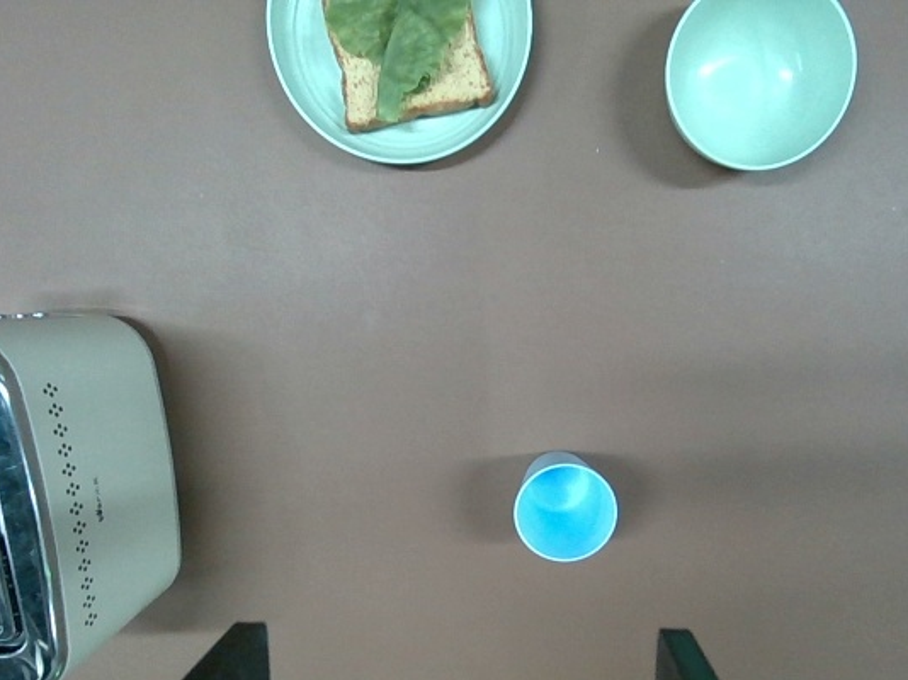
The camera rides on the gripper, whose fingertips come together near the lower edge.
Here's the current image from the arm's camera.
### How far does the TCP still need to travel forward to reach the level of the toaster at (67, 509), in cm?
Around 25.8 cm

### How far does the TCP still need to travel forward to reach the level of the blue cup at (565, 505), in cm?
Around 40.8 cm

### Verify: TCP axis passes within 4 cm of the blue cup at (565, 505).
No

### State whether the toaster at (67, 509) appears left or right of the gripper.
Left

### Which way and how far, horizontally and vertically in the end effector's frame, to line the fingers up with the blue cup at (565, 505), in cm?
Right by 6.2 cm / down by 5.3 cm

